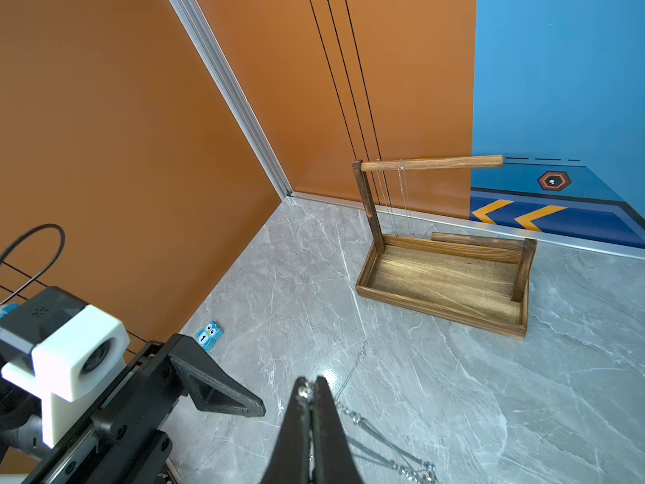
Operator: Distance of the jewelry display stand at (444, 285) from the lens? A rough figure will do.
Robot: about 58 cm
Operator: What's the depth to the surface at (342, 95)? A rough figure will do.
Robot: about 62 cm
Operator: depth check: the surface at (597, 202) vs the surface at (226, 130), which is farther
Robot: the surface at (226, 130)
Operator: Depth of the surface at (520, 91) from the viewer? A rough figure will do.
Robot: about 44 cm
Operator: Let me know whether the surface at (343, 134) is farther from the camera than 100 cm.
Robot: no
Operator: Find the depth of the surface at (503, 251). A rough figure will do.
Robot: about 55 cm
